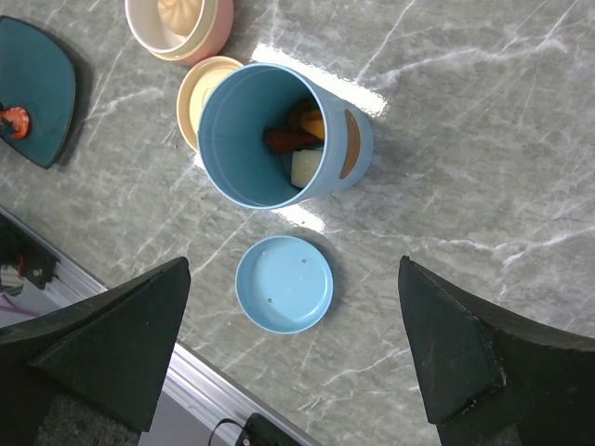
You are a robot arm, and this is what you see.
From where the picture was taken, the point at (375, 430) is about 0.437 m away.
distance from the point at (412, 66) to the point at (257, 279) is roughly 0.286 m
The point at (159, 425) is at a depth of 0.572 m.
